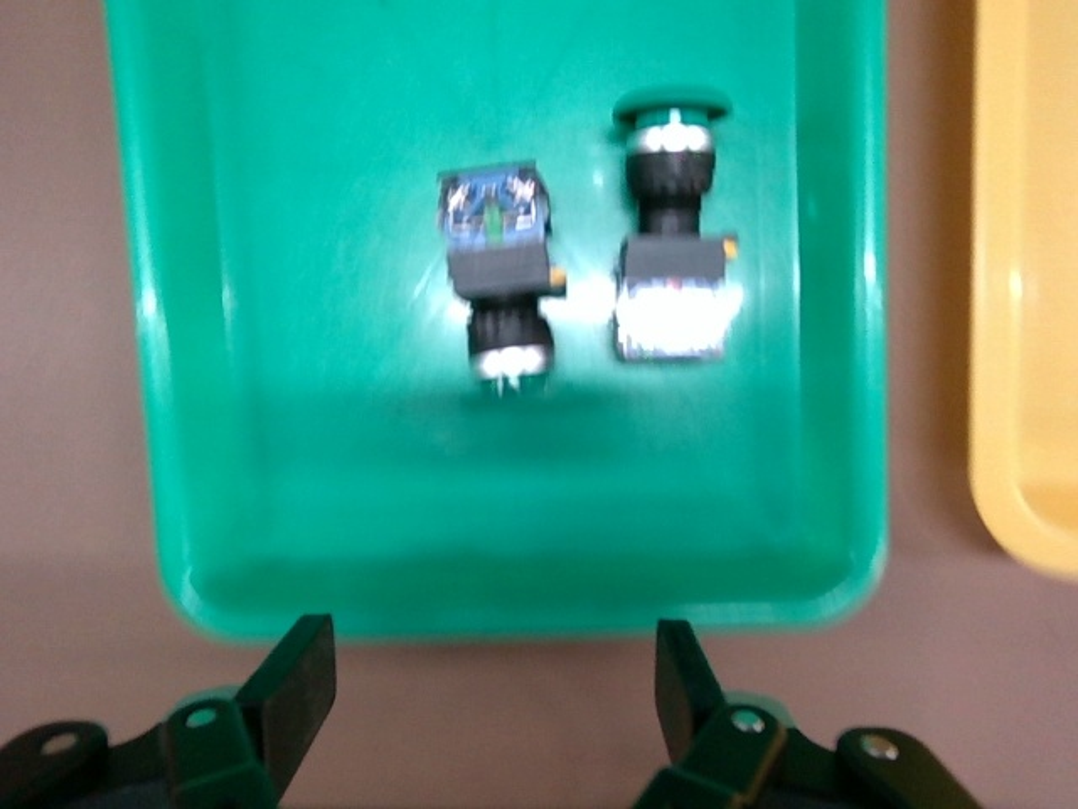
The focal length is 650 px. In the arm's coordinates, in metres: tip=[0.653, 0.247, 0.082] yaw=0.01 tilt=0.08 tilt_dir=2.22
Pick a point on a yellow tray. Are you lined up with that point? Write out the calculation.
Yellow tray: pixel (1038, 243)
Where the gripper would land: (523, 555)
Error right in the image ≈ 0.184 m
Error up in the image ≈ 0.111 m
Image right, in the arm's axes = (cos(yaw), sin(yaw)) = (cos(0.01), sin(0.01)) = (1.000, 0.010)
Image up, in the arm's axes = (-sin(yaw), cos(yaw)) = (-0.010, 1.000)
Move = error right × image right + error up × image up = 0.184 × (1.000, 0.010) + 0.111 × (-0.010, 1.000) = (0.183, 0.113) m
Goal = tip + move = (0.653, 0.247) + (0.183, 0.113) = (0.836, 0.360) m
Length of the move = √(0.183² + 0.113²) = 0.215 m
Lined up (within 0.02 m)? 0.215 ≥ 0.02, so no
